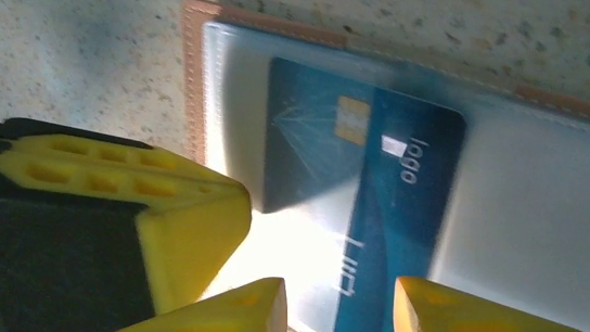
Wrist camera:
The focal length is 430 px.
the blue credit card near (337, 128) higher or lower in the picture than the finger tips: Higher.
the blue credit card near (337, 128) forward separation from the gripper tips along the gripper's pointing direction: 4 centimetres.
